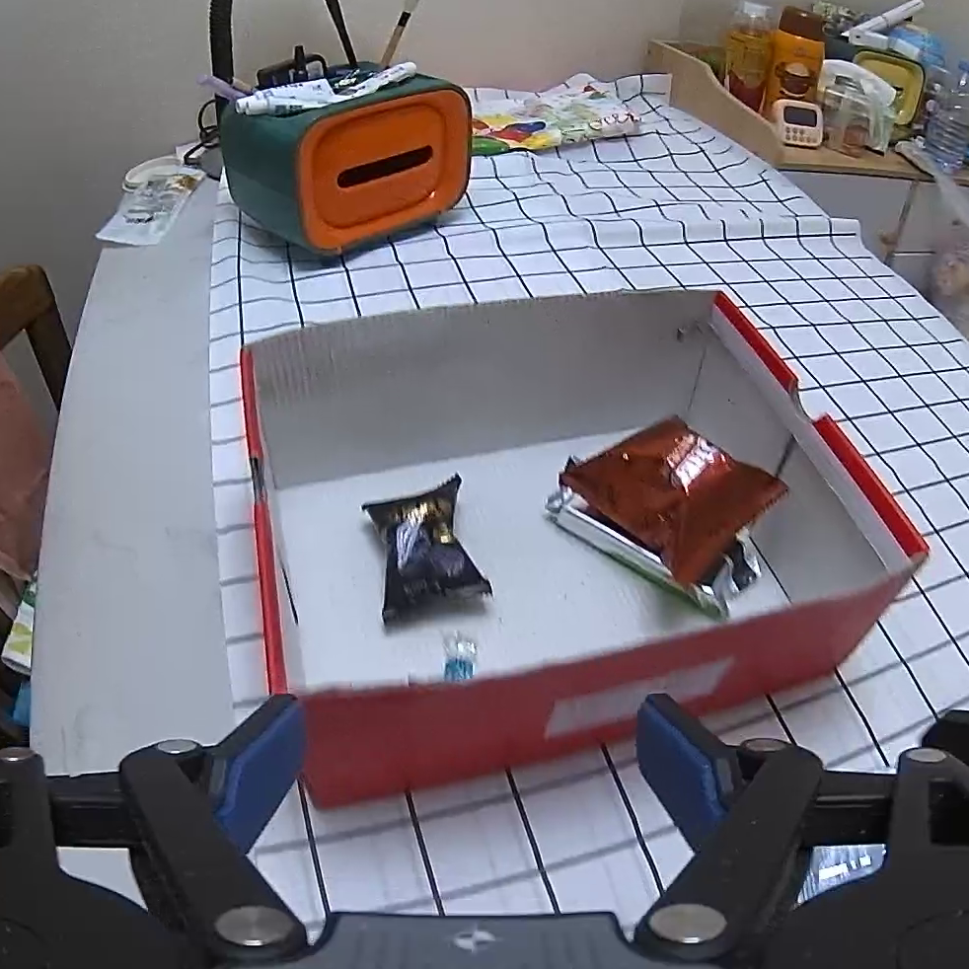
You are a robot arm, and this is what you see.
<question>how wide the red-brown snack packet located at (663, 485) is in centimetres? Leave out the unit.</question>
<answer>7.6</answer>
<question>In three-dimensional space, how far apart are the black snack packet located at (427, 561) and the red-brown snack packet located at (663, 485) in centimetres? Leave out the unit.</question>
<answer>12.4</answer>
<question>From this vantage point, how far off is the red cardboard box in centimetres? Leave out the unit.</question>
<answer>41.4</answer>
